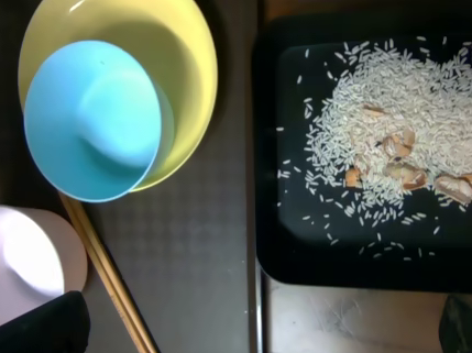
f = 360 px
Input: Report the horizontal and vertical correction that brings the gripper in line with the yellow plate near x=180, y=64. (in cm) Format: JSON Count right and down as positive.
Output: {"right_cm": -6.6, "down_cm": -4.7}
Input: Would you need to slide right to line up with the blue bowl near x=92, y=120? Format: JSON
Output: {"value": false}
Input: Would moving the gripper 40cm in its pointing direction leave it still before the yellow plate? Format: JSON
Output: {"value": false}
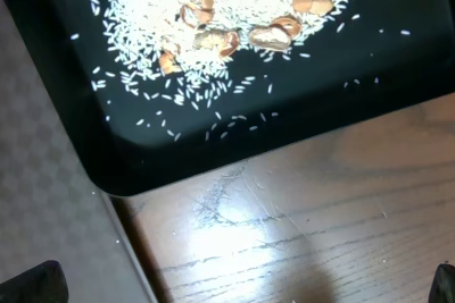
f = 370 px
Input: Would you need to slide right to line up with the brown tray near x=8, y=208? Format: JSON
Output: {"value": false}
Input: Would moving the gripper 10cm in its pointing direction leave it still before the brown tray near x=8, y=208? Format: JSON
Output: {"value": true}
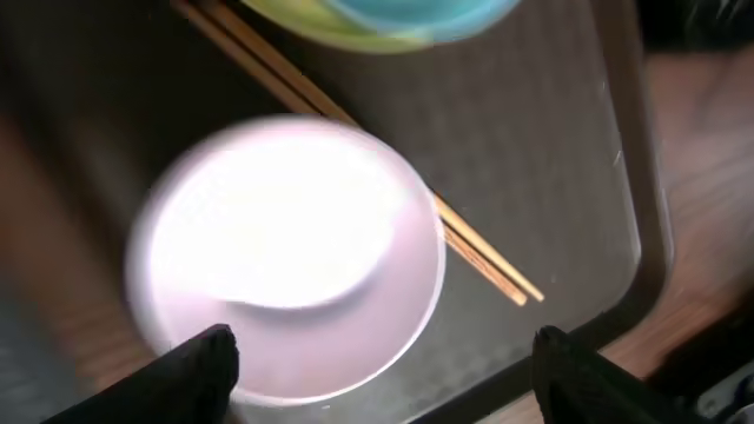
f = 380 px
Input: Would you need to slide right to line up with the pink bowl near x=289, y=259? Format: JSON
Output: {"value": false}
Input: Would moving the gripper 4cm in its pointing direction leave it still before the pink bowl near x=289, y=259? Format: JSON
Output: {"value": true}
